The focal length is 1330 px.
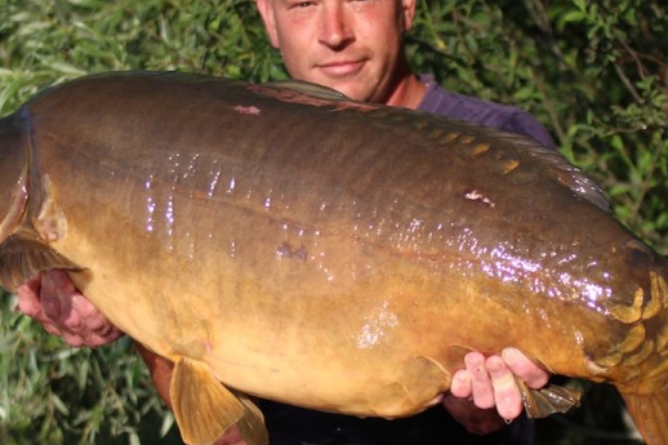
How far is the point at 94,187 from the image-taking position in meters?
2.40

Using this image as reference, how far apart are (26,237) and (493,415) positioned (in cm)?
97

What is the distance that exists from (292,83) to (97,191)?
0.42 meters

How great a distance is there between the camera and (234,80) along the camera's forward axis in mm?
2545

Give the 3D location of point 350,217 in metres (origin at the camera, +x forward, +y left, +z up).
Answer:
(2.24, -0.03, 0.01)

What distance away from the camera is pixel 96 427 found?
15.6 ft

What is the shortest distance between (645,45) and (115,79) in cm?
268

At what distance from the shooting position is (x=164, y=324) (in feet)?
7.63

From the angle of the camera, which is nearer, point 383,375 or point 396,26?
point 383,375

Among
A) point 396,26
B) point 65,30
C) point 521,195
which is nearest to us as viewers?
point 521,195

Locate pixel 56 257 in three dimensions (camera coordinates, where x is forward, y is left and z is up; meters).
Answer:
(2.39, 0.49, -0.06)

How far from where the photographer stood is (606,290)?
2.12m

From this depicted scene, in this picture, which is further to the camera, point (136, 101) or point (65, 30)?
point (65, 30)

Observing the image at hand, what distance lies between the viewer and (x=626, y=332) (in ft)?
6.98

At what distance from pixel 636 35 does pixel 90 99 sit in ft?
8.62

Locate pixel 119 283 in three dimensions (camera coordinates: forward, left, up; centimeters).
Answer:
(236, 38, -11)

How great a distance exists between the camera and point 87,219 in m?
2.40

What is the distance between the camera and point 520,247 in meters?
2.15

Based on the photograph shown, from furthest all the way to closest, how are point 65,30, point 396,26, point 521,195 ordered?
point 65,30
point 396,26
point 521,195

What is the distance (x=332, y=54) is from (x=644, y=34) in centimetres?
189

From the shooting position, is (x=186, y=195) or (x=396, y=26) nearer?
(x=186, y=195)

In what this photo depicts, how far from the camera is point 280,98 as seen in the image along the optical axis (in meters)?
2.43

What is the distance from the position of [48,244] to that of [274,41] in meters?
1.16
